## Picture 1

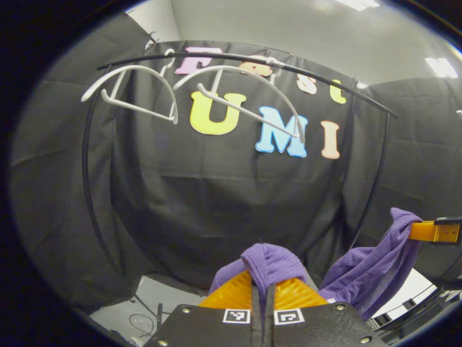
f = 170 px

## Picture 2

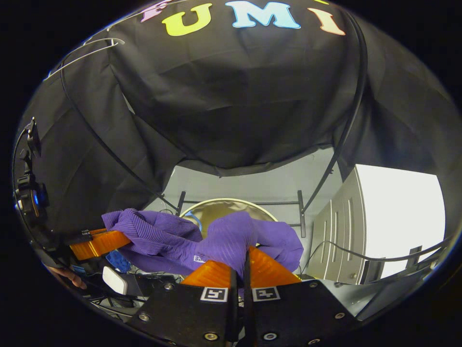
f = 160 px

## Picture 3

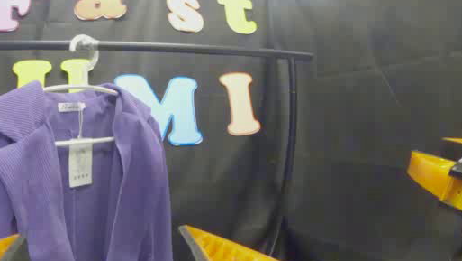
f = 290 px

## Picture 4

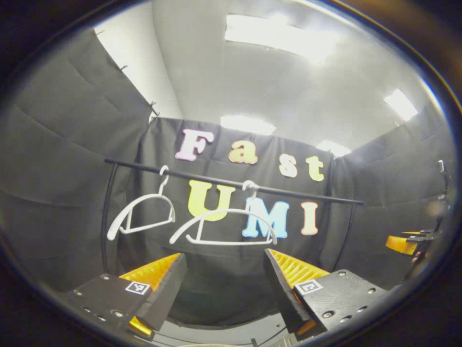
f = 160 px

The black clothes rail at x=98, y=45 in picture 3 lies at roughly 438 mm from the camera.
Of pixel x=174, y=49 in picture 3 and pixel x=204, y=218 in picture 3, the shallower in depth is pixel x=174, y=49 in picture 3.
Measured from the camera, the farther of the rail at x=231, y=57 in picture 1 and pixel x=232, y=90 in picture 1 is pixel x=232, y=90 in picture 1.
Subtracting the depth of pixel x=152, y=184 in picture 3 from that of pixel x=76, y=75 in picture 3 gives 504 mm.
